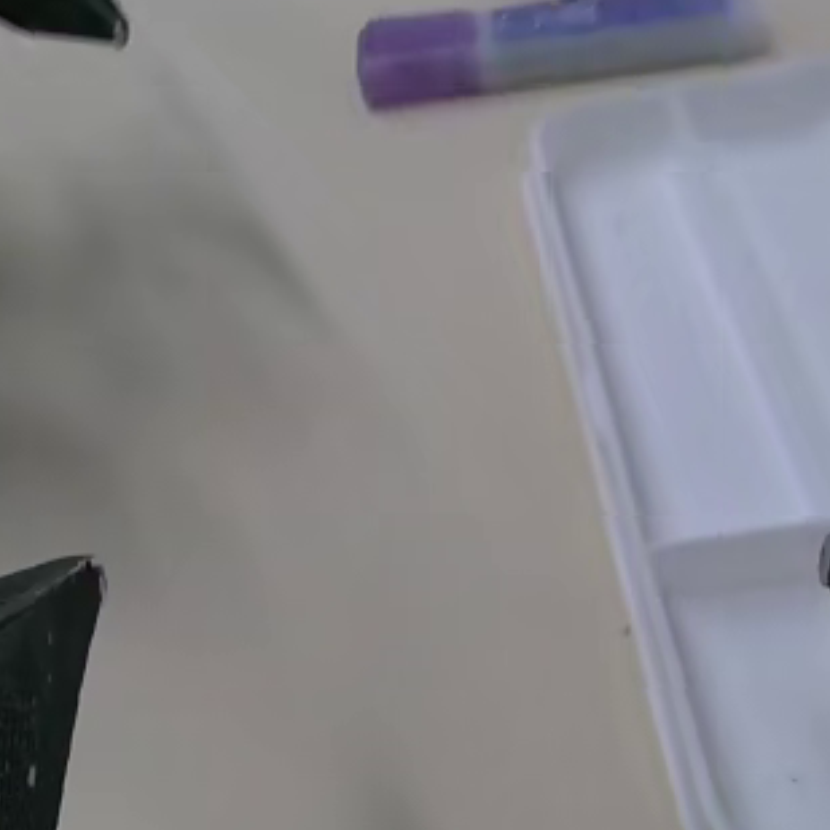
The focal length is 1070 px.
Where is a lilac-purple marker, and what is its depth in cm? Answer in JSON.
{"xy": [627, 30], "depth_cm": 30.2}
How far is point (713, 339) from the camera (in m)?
0.238
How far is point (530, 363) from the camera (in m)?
0.242
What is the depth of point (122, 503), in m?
0.234
